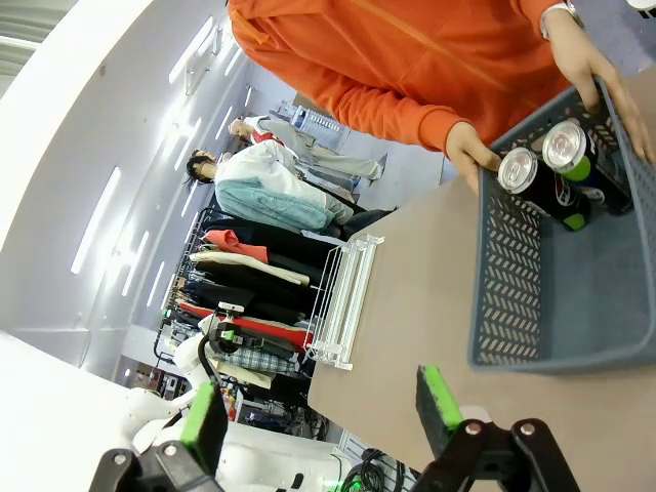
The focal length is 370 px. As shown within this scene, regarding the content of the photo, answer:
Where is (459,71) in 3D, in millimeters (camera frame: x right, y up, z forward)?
(222, 302, 527)

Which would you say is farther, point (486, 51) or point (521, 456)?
point (486, 51)

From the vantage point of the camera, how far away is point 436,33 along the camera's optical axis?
1.581 ft

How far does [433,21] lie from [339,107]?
0.812ft

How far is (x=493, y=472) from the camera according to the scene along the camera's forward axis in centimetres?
8.8

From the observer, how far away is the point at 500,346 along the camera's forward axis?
39.3 centimetres

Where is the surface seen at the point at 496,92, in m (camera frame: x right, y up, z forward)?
(0.297, 0.281, 0.549)

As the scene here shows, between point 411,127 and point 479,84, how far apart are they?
147 millimetres

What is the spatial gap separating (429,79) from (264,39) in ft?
0.952

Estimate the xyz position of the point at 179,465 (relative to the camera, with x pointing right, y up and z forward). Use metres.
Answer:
(-0.037, -0.054, 0.081)

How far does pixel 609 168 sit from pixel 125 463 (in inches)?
18.32

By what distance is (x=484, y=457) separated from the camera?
0.284 feet

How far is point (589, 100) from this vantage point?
0.301m

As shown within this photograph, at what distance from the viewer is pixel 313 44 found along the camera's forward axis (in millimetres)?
548

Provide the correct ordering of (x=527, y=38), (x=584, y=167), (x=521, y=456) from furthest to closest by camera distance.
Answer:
(x=527, y=38)
(x=584, y=167)
(x=521, y=456)

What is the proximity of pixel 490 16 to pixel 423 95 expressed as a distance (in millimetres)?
186

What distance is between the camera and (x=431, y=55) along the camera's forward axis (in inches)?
20.25

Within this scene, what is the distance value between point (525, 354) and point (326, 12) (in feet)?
1.820

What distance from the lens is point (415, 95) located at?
59.2 cm

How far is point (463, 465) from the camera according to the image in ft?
0.263

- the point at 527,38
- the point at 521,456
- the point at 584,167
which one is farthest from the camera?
the point at 527,38

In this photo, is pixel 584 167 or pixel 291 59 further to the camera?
pixel 291 59
